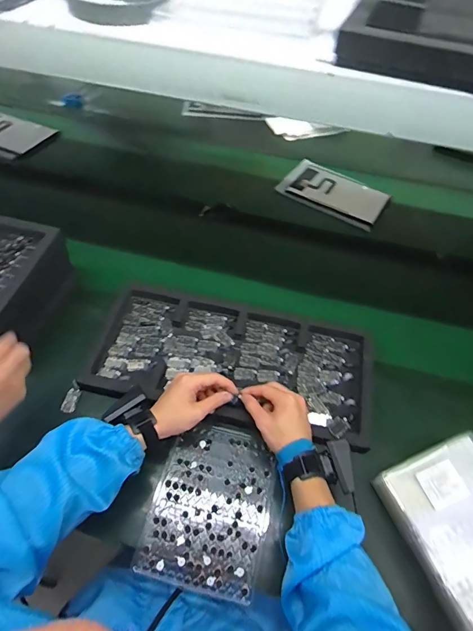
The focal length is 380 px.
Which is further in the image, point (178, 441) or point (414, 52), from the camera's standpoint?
point (178, 441)

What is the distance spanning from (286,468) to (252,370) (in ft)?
0.639

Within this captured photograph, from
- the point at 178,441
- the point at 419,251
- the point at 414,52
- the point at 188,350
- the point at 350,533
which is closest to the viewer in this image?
the point at 414,52

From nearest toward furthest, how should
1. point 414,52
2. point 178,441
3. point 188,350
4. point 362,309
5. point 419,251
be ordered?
point 414,52 → point 178,441 → point 188,350 → point 362,309 → point 419,251

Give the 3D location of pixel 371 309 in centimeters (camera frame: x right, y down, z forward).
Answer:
(27.8, -1.2, 78.7)

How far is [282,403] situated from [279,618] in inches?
14.89

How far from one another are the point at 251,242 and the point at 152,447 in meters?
0.530

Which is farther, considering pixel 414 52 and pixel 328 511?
pixel 328 511

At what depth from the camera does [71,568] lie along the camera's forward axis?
3.624 ft

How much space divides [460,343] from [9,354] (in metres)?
0.764

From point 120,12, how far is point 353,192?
2.466ft

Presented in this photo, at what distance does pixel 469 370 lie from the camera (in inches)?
26.61

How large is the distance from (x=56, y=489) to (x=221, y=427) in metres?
0.258

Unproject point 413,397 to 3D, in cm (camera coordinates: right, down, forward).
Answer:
(29.4, 13.7, 63.6)

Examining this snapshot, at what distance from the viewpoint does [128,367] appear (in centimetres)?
67.2

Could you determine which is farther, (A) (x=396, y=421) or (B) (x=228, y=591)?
(A) (x=396, y=421)

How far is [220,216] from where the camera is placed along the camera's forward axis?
987 millimetres

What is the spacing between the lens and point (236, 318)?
73.3cm

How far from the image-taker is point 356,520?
1.590ft

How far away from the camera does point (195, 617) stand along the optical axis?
0.548 m

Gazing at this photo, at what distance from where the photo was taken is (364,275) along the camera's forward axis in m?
0.848

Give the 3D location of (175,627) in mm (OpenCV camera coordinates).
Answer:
(-82, 420, 515)

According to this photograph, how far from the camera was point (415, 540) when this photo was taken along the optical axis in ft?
1.674
